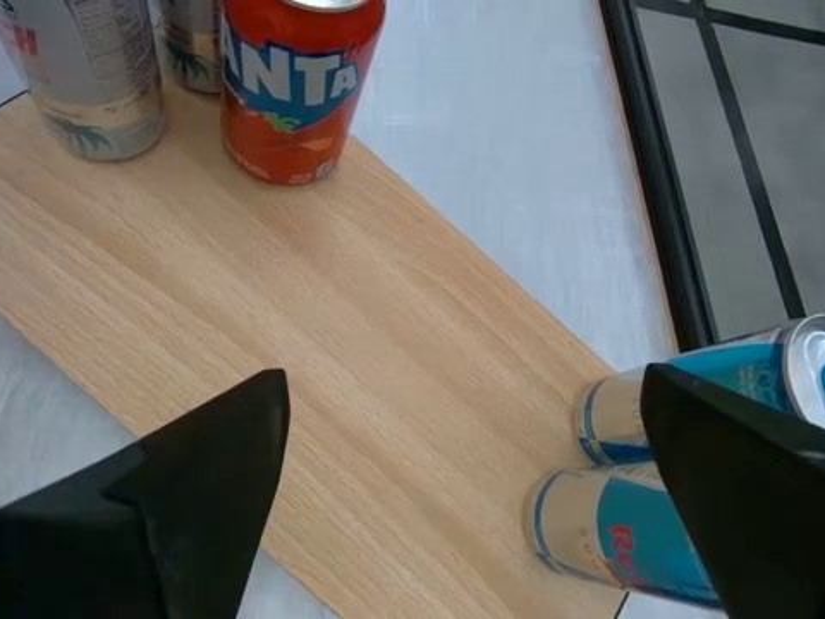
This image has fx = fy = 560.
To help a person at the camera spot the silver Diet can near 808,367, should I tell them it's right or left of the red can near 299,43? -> Right.
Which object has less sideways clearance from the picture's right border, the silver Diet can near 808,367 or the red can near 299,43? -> The silver Diet can.
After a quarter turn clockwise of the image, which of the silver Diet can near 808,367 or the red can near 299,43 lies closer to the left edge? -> The silver Diet can.
